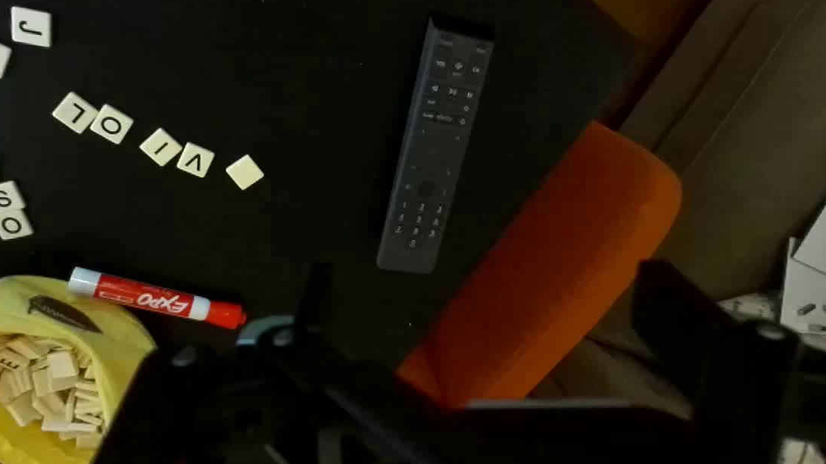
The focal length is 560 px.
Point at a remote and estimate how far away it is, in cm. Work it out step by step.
Position in the image: (459, 42)
Edge pixels: (408, 272), (462, 23)
Span in pixels = sqrt((462 - 408)**2 + (272 - 23)**2) = 255 px
Actual span ~ 17.6 cm
Distance = focal length * actual span / span in pixels = 560 * 17.6 / 255 = 38.7 cm
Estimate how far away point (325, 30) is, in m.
0.356
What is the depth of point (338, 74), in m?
0.370
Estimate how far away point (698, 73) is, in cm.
117.2
